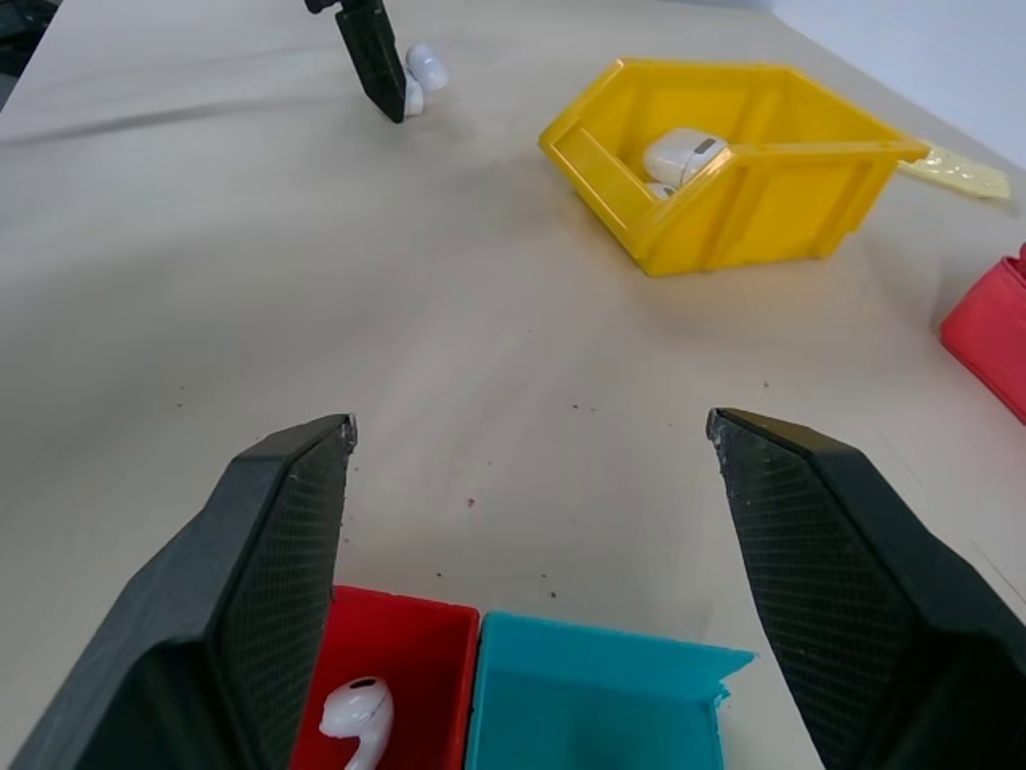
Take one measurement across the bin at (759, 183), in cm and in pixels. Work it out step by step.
Physical span ≈ 16.2 cm
Endpoints: (636, 60), (829, 253)
Apparent span = √((829 - 636)² + (253 - 60)²) = 273 px
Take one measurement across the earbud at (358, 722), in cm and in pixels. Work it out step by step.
Physical span ≈ 1.7 cm
Endpoints: (323, 716), (389, 729)
Apparent span = √((389 - 323)² + (729 - 716)²) = 67 px
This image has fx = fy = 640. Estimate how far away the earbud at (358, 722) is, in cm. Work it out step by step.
Depth = focal length · physical span / apparent span = 640 · 1.7 / 67 = 16.2 cm
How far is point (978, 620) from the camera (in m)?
0.056
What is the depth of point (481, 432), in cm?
25.6
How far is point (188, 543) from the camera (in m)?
0.063
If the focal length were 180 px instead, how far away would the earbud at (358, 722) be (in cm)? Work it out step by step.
Depth = focal length · physical span / apparent span = 180 · 1.7 / 67 = 4.6 cm
